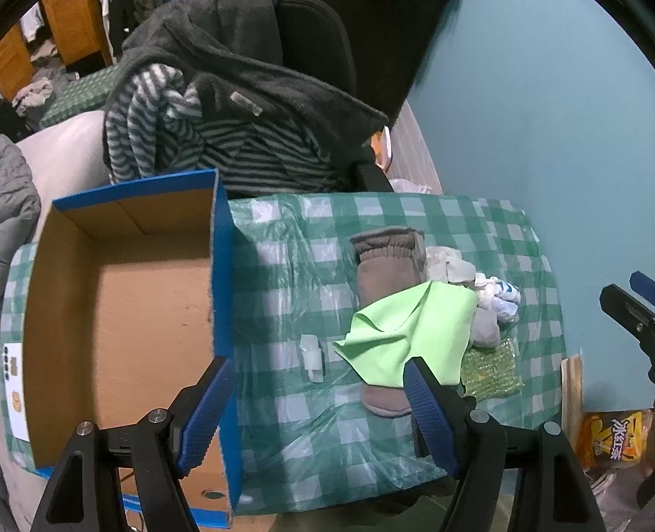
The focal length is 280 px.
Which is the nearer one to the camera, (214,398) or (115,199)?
(214,398)

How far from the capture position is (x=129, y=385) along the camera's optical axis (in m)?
0.24

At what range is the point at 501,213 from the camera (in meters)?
0.42

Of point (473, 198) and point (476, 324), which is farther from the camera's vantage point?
point (473, 198)

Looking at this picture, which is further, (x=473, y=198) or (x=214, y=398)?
(x=473, y=198)

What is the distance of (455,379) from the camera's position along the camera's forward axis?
0.27 m

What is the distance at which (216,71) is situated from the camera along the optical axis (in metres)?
0.34

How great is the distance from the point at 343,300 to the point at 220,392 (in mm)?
238

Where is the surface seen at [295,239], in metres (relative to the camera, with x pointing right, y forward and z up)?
(-0.039, 0.339, 0.033)

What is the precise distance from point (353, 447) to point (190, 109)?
1.660ft

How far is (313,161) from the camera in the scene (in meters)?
0.52

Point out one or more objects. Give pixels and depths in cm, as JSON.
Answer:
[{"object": "box", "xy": [120, 298], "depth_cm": 27.6}]

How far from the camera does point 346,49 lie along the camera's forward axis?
0.36 metres

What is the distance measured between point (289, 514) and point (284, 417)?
0.13 meters

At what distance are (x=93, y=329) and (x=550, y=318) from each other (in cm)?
69.5

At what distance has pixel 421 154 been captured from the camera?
2.954 feet

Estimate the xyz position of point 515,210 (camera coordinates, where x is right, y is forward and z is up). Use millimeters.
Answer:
(356, 432, 111)

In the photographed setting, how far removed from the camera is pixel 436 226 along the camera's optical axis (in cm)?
38.3
